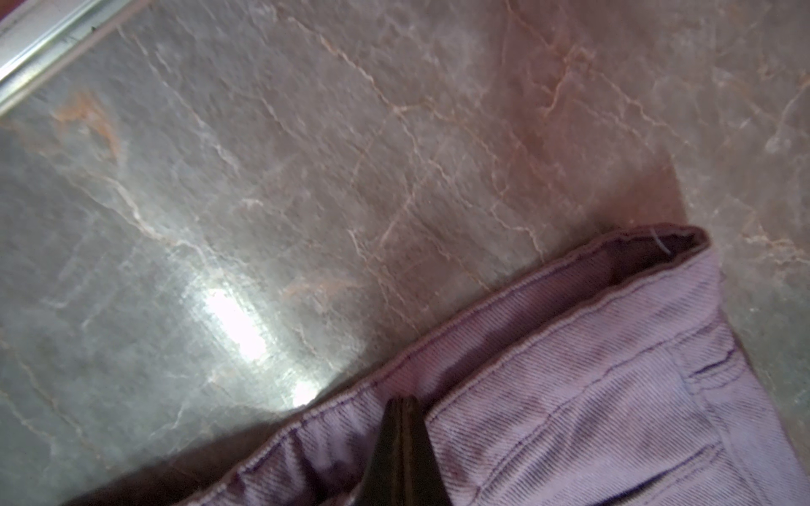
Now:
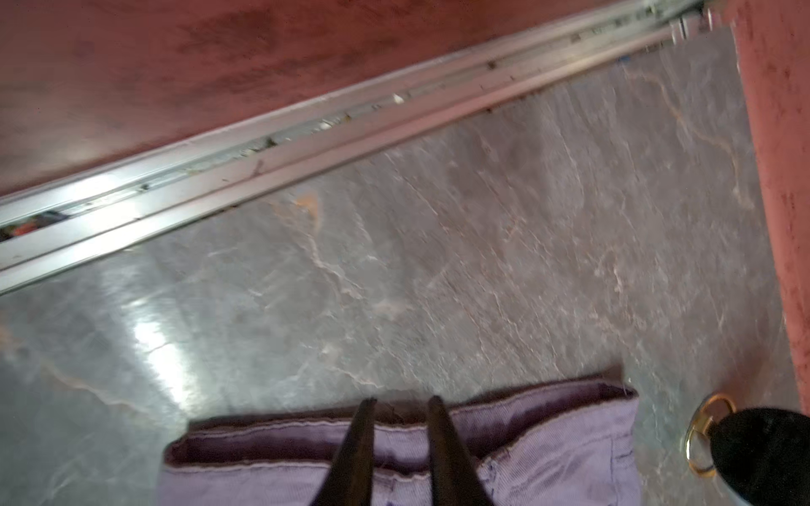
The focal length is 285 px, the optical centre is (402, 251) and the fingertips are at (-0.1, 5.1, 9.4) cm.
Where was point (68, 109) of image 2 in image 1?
out of view
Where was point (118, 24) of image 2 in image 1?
out of view
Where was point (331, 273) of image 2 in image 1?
[179, 245]
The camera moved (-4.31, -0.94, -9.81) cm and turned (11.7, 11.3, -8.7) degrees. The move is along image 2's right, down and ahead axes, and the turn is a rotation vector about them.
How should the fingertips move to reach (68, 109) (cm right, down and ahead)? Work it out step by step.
In image 1: out of view, so can't triangulate
Depth ≈ 12.3 cm
Right of the camera ≈ -14.5 cm
Down from the camera ≈ -5.8 cm
From the fingertips = (right, down, depth) − fingertips = (-14.5, -5.8, 12.3) − (-0.1, 5.1, 9.4) = (-14.4, -10.9, 2.9) cm
Between the fingers? no
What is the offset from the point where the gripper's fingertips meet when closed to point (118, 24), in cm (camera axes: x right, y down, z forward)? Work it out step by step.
In image 1: out of view, so can't triangulate
Depth ≈ 9.7 cm
Right of the camera ≈ -9.7 cm
Down from the camera ≈ -7.3 cm
From the fingertips = (right, down, depth) − fingertips = (-9.7, -7.3, 9.7) − (-0.1, 5.1, 9.4) = (-9.6, -12.4, 0.3) cm
Between the fingers? no
